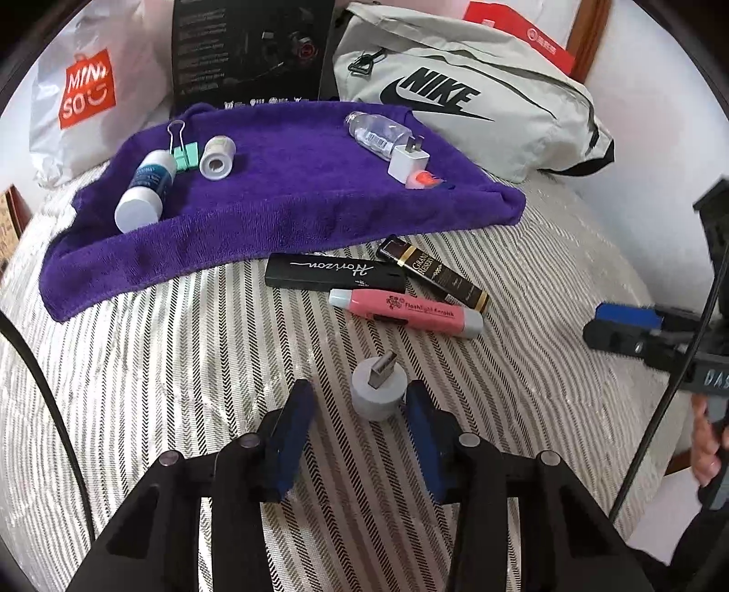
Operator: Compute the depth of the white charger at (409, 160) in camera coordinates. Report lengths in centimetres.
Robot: 20.8 cm.
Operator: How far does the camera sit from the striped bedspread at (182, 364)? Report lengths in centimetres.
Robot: 11.9 cm.
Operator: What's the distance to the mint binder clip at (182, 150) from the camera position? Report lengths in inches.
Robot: 7.3 in.
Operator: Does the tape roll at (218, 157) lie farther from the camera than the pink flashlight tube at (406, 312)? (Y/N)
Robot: Y.
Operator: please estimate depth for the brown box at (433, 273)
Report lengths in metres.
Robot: 0.167 m.
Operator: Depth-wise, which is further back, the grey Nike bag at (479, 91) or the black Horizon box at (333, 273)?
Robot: The grey Nike bag.
